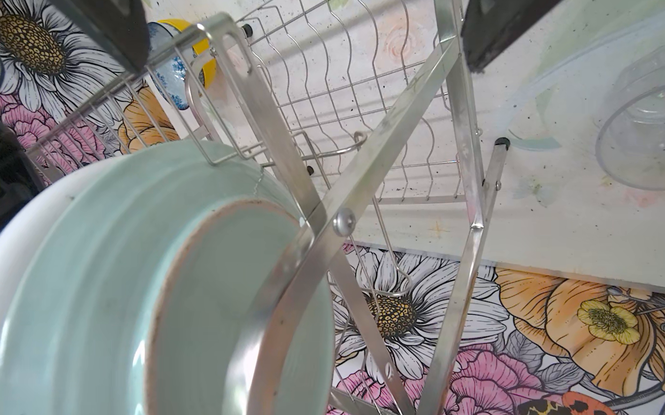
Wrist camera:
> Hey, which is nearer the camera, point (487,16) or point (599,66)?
point (487,16)
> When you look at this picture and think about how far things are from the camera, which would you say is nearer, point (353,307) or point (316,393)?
point (353,307)
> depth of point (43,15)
592 mm
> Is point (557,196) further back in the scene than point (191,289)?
yep
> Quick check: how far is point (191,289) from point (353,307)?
72 mm
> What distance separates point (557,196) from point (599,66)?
143 mm
